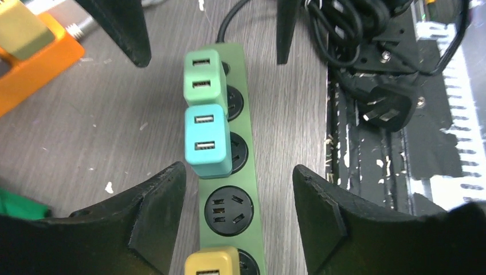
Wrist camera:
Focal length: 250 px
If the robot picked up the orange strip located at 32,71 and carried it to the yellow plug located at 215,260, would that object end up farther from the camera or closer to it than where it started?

Closer.

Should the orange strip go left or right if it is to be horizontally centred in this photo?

Right.

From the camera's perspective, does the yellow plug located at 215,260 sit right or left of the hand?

Left.

